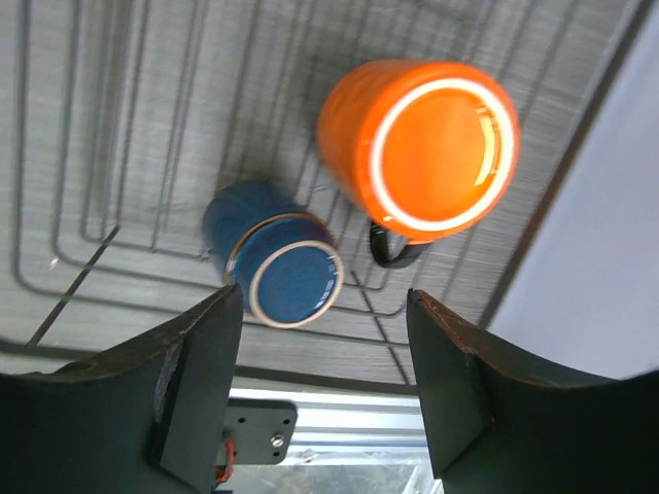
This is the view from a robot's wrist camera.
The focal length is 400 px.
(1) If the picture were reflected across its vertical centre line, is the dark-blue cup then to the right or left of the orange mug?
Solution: right
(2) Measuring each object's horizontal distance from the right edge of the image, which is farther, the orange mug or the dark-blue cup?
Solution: the dark-blue cup
